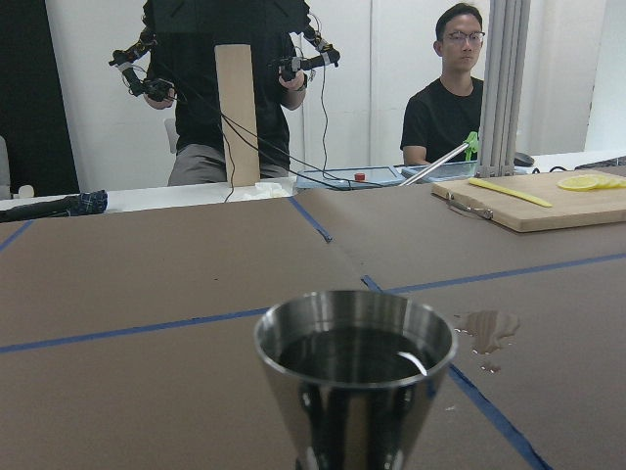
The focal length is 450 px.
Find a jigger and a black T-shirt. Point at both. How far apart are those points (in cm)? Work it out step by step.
Jigger: at (357, 359), depth: about 19.2 cm
Black T-shirt: at (440, 117), depth: about 190.2 cm
Offset across the image: about 75.3 cm
Depth offset = 190.2 - 19.2 = 171.0 cm
Distance = sqrt(offset across the image^2 + depth offset^2) = sqrt(75.3^2 + 171.0^2) = 186.8 cm
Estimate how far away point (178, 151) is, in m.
1.65
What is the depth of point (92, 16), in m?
2.22
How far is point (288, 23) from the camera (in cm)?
126.0
